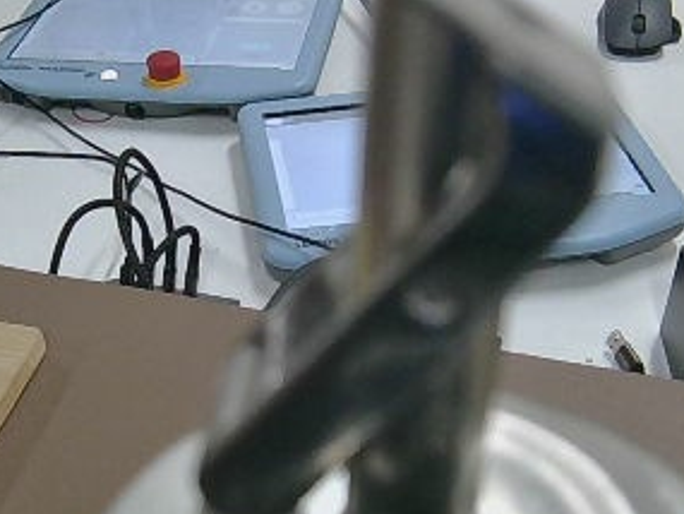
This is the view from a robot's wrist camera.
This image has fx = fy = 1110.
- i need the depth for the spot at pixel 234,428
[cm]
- I'd say 15.4 cm.
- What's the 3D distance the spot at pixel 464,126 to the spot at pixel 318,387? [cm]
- roughly 4.0 cm
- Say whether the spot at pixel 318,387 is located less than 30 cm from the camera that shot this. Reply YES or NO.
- YES
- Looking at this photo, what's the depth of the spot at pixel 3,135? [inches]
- The spot at pixel 3,135 sits about 36.4 in away.
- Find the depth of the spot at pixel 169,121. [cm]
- Maybe 93.4 cm.
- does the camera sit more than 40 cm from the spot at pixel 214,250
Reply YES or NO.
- YES
